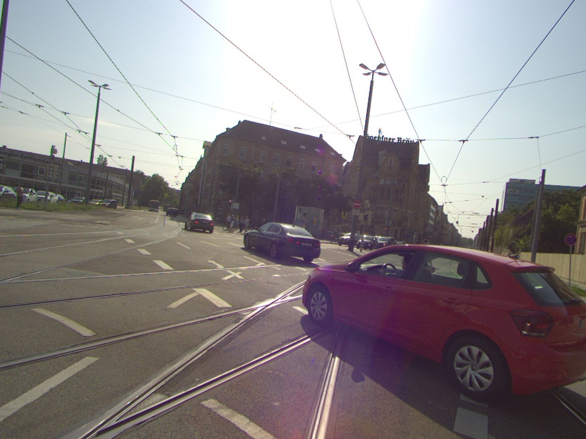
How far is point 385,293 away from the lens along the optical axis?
14.7 ft

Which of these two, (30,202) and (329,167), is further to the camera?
(329,167)

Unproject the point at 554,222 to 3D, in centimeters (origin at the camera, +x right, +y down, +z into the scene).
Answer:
(4133, 51, 5454)

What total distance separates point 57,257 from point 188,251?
16.0ft

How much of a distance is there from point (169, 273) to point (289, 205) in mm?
62427

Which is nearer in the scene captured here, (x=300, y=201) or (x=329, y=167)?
(x=300, y=201)

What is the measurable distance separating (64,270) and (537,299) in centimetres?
803

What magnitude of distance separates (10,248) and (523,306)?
10.9m

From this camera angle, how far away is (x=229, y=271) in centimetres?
988

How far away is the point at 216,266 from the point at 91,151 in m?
40.8

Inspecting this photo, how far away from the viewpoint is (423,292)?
4.07 meters

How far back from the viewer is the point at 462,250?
401 centimetres

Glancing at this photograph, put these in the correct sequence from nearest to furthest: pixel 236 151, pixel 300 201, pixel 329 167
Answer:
pixel 300 201
pixel 236 151
pixel 329 167

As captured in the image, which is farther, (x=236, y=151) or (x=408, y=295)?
(x=236, y=151)

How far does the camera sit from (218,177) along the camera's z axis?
67.7 m

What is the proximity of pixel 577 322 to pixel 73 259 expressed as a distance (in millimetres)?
9589

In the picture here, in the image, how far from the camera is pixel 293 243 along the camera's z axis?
14.1 metres

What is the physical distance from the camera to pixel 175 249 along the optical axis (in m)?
13.4

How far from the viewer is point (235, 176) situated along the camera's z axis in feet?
191

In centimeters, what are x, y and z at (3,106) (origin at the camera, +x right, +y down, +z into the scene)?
(-1706, -644, 2272)

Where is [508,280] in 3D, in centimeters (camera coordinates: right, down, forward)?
(207, 55, 332)

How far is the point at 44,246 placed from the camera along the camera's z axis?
10.6 metres

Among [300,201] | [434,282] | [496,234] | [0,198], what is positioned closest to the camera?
[434,282]
